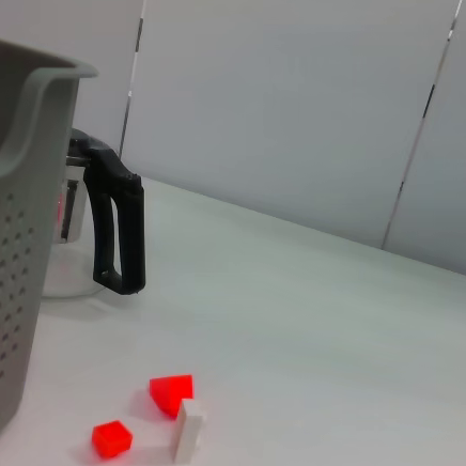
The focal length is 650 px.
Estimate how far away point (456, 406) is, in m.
0.503
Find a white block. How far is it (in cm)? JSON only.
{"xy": [190, 418], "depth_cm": 35.3}
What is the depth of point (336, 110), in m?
0.855
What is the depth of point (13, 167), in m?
0.252
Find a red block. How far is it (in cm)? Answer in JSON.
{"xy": [169, 391], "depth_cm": 40.0}
